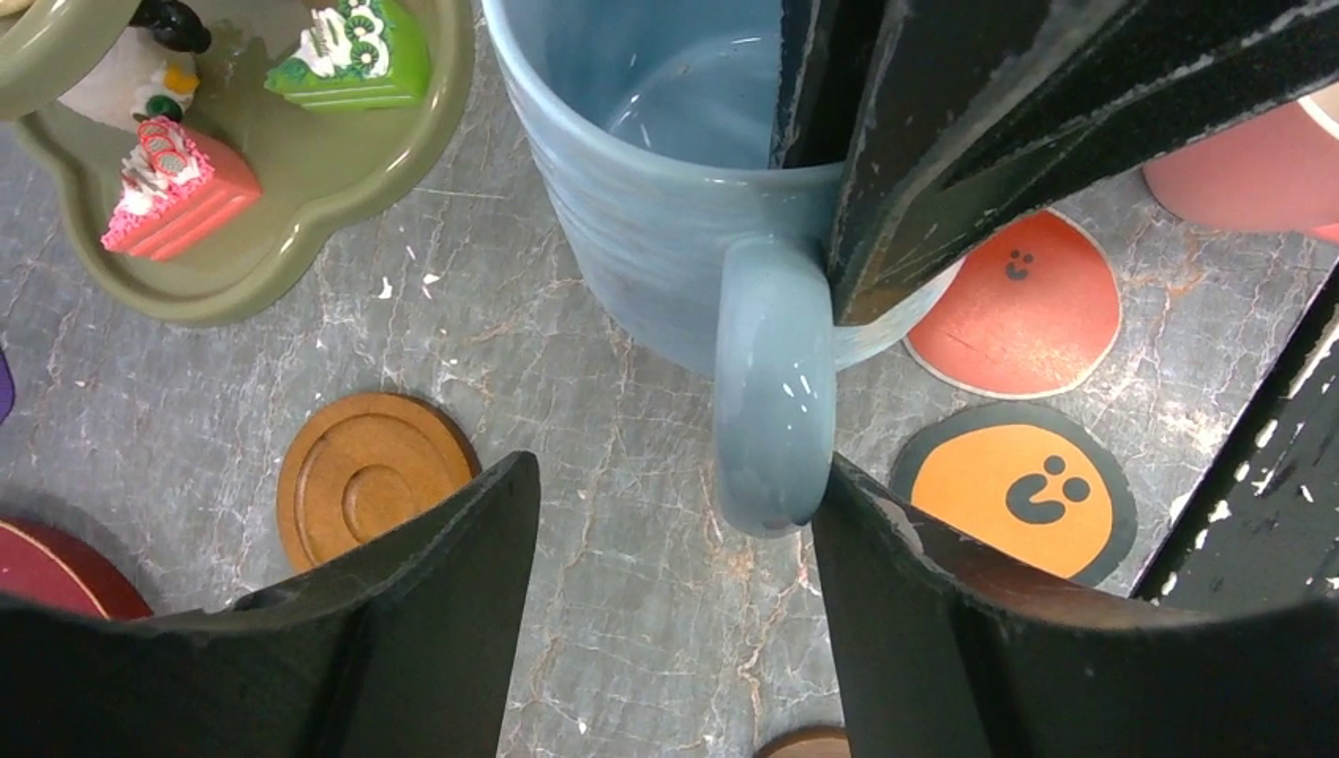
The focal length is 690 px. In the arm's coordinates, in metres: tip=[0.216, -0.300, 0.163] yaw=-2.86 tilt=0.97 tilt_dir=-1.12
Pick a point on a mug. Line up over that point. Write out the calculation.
Mug: at (663, 207)
Going straight down, the gripper lands at: (757, 447)
Error right in the image ≈ 0.013 m (as if seen from straight overhead; perspective puts the point's pixel left of the landing spot)
Error up in the image ≈ 0.040 m
Image right, in the arm's axes = (cos(yaw), sin(yaw)) = (cos(-2.86), sin(-2.86)) = (-0.961, -0.278)
Image up, in the arm's axes = (-sin(yaw), cos(yaw)) = (0.278, -0.961)
Move = error right · image right + error up · image up = 0.013 · (-0.961, -0.278) + 0.040 · (0.278, -0.961) = (-0.001, -0.042) m
New position = tip + move = (0.216, -0.300) + (-0.001, -0.042) = (0.215, -0.342) m
Distance to move = √((-0.001)² + (-0.042)²) = 0.042 m
Lined up already (within 0.02 m)? 0.042 ≥ 0.02, so no
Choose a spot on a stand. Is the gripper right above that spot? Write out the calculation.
Stand: at (307, 180)
Going straight down, the gripper lands at: (757, 447)
Error right in the image ≈ -0.222 m
Error up in the image ≈ 0.134 m
Image right, in the arm's axes = (cos(yaw), sin(yaw)) = (cos(-2.86), sin(-2.86)) = (-0.961, -0.278)
Image up, in the arm's axes = (-sin(yaw), cos(yaw)) = (0.278, -0.961)
Move = error right · image right + error up · image up = -0.222 · (-0.961, -0.278) + 0.134 · (0.278, -0.961) = (0.251, -0.067) m
New position = tip + move = (0.216, -0.300) + (0.251, -0.067) = (0.467, -0.367) m
Distance to move = √(0.251² + (-0.067)²) = 0.260 m
Lined up (within 0.02 m)? 0.260 ≥ 0.02, so no
